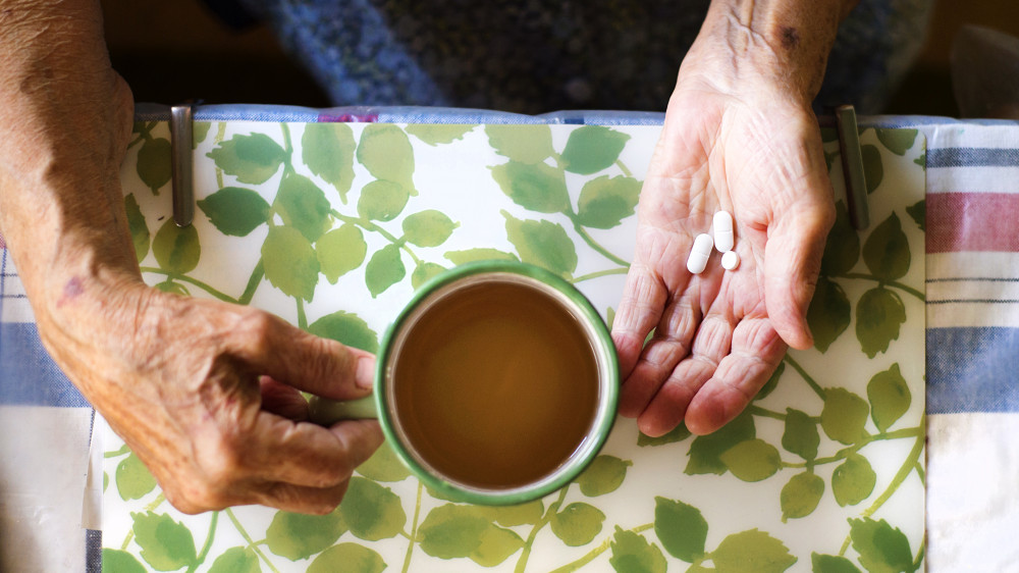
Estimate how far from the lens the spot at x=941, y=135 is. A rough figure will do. about 352 mm
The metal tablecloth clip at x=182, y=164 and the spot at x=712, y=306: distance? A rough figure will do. about 235 mm
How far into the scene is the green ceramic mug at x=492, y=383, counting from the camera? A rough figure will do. about 306 mm
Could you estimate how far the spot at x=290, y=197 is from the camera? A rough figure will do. about 345 mm
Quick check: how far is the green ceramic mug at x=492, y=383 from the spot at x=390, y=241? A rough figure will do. about 81 mm
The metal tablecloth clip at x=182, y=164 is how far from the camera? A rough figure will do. about 340 mm
